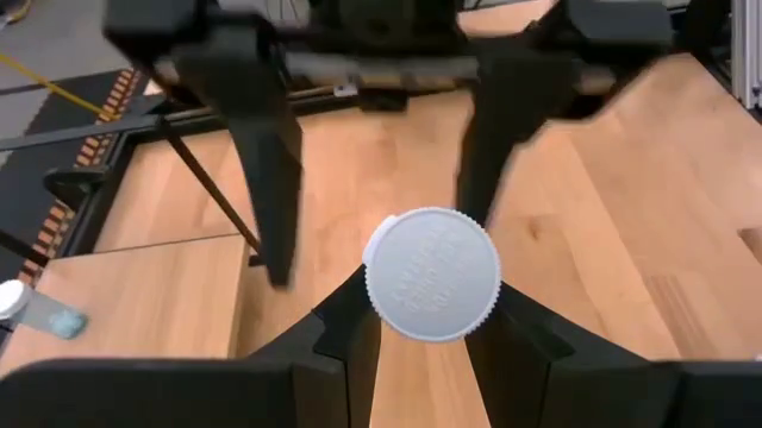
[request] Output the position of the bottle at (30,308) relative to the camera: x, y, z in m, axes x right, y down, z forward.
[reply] (-0.257, 0.066, 0.277)
